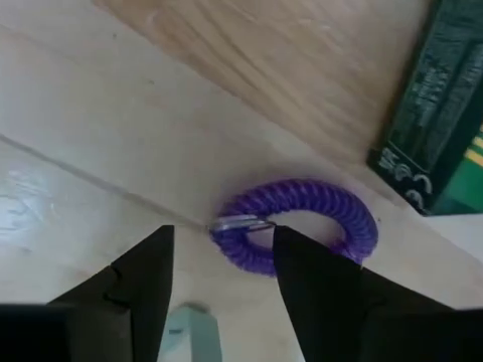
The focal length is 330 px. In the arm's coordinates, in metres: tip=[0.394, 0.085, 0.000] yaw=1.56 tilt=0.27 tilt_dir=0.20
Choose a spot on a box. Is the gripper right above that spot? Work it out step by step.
Box: at (442, 155)
Spot straight below the gripper: (223, 232)
Gap right in the image ~ 0.047 m
Gap up in the image ~ 0.040 m
Image right, in the arm's axes = (cos(yaw), sin(yaw)) = (cos(1.56), sin(1.56)) = (0.011, 1.000)
Image up, in the arm's axes = (-sin(yaw), cos(yaw)) = (-1.000, 0.011)
Move = gap right * image right + gap up * image up = 0.047 * (0.011, 1.000) + 0.040 * (-1.000, 0.011) = (-0.039, 0.047) m
Target = tip + move = (0.394, 0.085) + (-0.039, 0.047) = (0.355, 0.132) m
Distance to move = sqrt((-0.039)**2 + 0.047**2) = 0.061 m
Lined up (within 0.02 m)? 0.061 >= 0.02, so no
